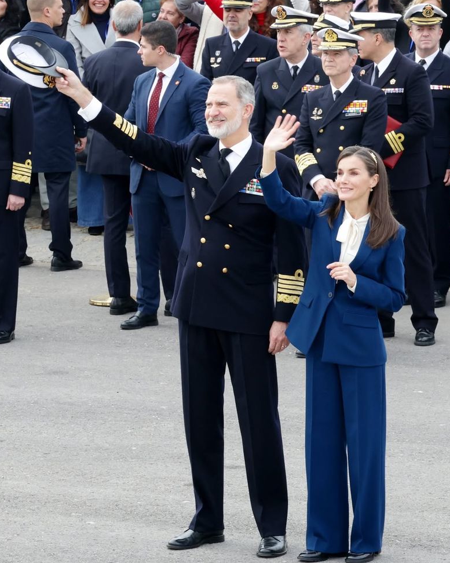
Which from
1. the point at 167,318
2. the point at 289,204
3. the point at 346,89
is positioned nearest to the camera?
the point at 289,204

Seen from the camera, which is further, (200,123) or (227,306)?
(200,123)

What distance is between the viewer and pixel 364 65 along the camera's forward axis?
2028 centimetres

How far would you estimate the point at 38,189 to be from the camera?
27060mm

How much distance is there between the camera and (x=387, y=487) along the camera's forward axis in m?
11.4

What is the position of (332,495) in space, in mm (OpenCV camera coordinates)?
(438, 868, 9634)

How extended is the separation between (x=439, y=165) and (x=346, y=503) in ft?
29.6

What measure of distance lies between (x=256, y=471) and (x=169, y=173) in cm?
143

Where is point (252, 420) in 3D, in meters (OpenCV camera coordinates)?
(0.12, 0.58, 9.87)

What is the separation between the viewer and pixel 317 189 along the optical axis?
14860 millimetres

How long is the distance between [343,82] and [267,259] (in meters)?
5.53

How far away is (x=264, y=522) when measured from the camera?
32.5ft

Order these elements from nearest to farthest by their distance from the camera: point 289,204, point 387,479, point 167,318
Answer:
point 289,204, point 387,479, point 167,318

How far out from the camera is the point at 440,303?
18.7 metres

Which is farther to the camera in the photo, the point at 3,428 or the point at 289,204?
the point at 3,428

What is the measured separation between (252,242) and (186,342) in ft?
1.70

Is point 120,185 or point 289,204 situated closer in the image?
point 289,204

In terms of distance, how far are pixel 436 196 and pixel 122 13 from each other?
9.49 ft

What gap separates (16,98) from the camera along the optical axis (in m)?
16.6

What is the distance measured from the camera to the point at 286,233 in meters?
9.85

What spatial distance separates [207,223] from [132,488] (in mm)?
1919

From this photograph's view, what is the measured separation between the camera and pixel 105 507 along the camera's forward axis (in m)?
10.9

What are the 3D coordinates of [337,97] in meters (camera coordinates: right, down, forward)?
(0.73, -1.20, 15.45)
